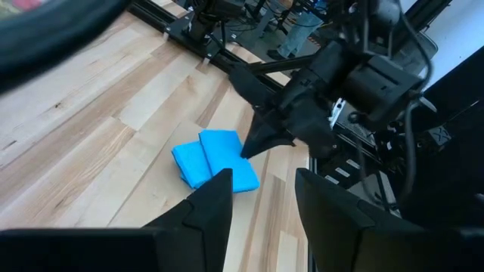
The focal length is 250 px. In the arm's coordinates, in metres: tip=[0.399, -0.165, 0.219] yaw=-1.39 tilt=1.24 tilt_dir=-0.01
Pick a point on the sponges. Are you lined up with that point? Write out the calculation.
Sponges: at (215, 160)
Going straight down, the gripper lands: below the picture
Error right in the picture ~ 0.033 m
Error up in the picture ~ 0.165 m
Picture right, in the arm's axes = (cos(yaw), sin(yaw)) = (cos(-1.39), sin(-1.39)) = (0.180, -0.984)
Picture up, in the arm's axes = (-sin(yaw), cos(yaw)) = (0.984, 0.180)
Move = error right * picture right + error up * picture up = 0.033 * (0.180, -0.984) + 0.165 * (0.984, 0.180) = (0.168, -0.003) m
Goal = tip + move = (0.399, -0.165) + (0.168, -0.003) = (0.567, -0.168) m
Length of the move = sqrt(0.168**2 + (-0.003)**2) = 0.168 m
Lined up (within 0.02 m)? 0.168 >= 0.02, so no
